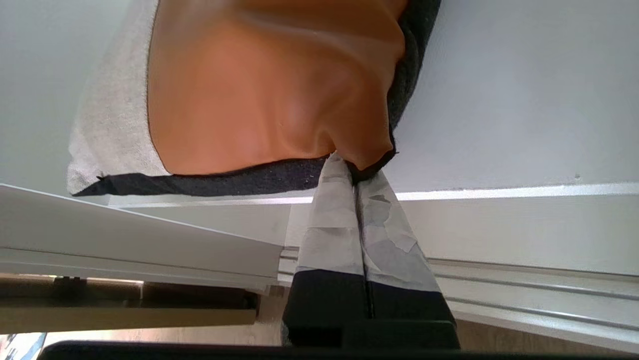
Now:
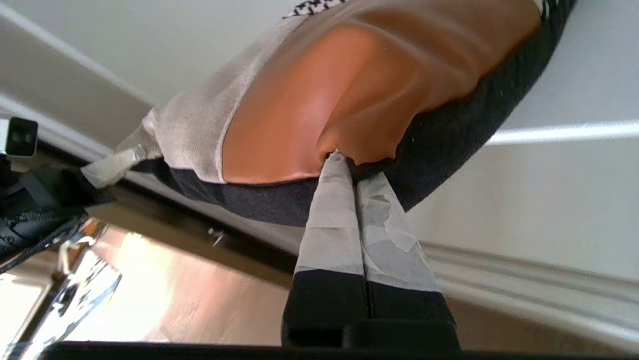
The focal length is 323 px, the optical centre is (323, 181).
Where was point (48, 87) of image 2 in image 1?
out of view
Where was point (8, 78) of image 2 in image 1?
out of view
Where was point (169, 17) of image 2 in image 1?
out of view
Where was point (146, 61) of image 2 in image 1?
out of view
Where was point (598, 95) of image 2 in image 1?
[461, 136]
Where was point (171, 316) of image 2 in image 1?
out of view
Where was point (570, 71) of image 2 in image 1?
[429, 99]
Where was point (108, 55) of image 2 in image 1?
out of view
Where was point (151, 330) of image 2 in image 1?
out of view
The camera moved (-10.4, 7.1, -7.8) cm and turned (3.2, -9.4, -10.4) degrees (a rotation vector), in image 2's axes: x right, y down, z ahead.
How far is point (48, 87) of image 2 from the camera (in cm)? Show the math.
In image 1: out of view, so can't triangulate
Depth by eye ≈ 47.7 cm
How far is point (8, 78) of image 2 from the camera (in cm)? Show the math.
In image 1: out of view, so can't triangulate
Depth by eye ≈ 45.1 cm
